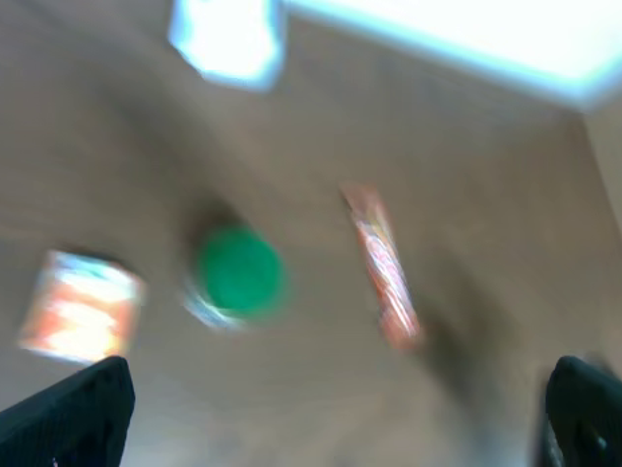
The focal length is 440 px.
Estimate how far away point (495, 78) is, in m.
0.808
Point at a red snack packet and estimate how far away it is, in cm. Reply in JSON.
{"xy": [401, 326], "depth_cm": 51.8}
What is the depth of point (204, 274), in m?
0.335
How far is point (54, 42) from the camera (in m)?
0.413
